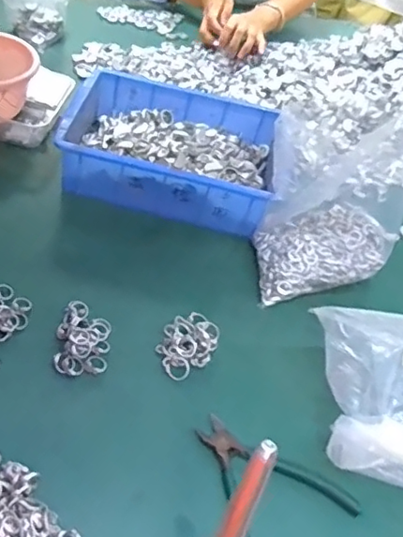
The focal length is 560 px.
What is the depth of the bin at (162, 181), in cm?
78.7
